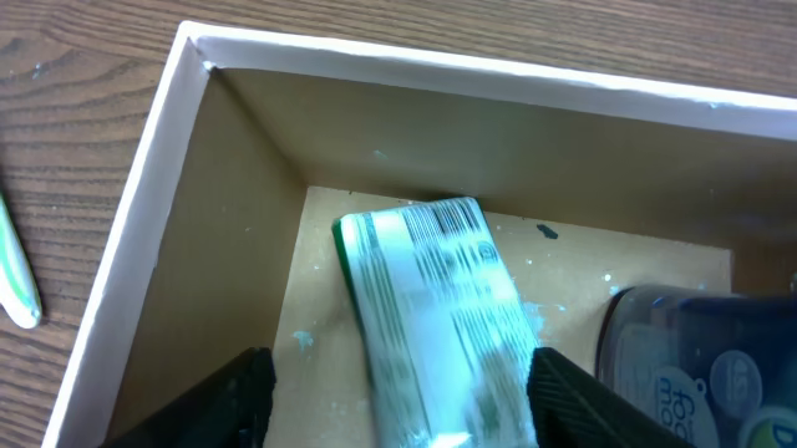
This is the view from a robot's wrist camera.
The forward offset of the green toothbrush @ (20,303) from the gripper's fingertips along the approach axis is 2.6 inches.
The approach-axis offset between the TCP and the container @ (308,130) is 1.9 inches.
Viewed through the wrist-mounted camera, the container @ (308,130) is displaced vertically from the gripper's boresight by 1.8 inches up.
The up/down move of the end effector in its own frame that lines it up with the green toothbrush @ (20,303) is 1.1 inches down.
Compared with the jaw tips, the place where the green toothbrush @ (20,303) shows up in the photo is higher.
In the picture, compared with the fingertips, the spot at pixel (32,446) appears lower.
